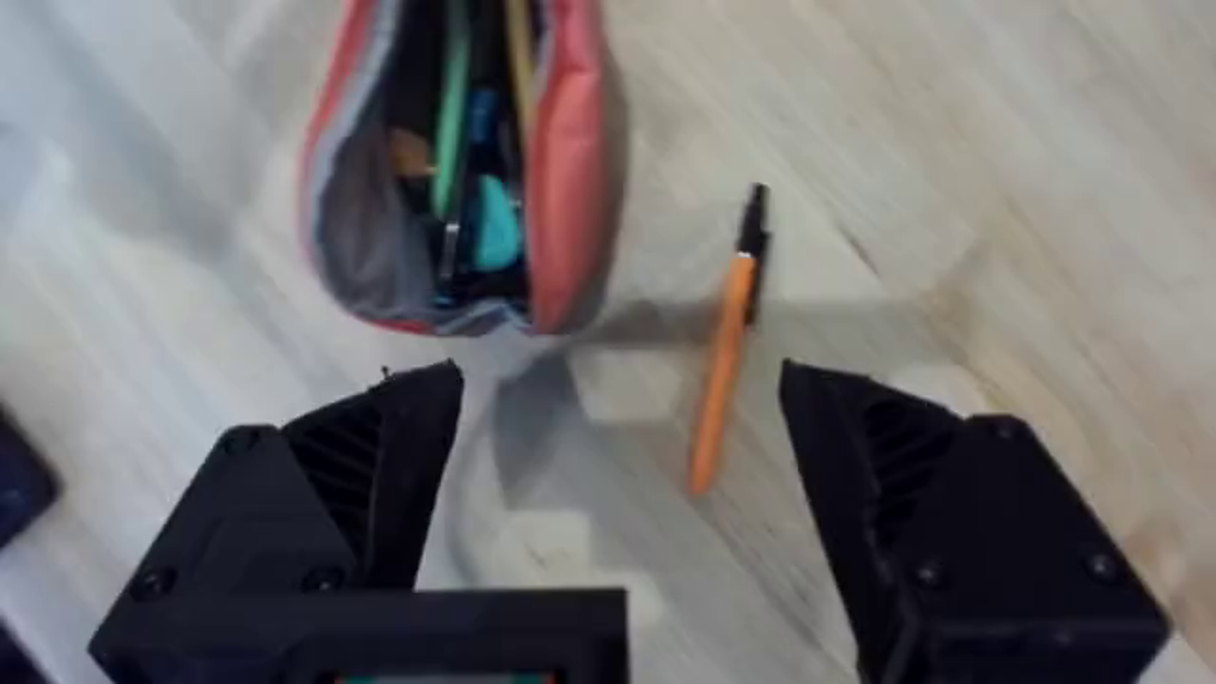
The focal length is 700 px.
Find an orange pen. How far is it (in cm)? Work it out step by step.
Location: (722, 346)
Endpoints: (698, 491), (764, 187)
Apparent size = √((764 − 698)² + (491 − 187)²) = 311 px
Actual size ≈ 14.4 cm
Depth = focal length × actual size ÷ apparent size = 700 × 14.4 ÷ 311 = 32.4 cm
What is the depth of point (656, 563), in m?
0.332
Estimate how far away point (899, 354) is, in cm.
32.1
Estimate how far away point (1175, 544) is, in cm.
31.5
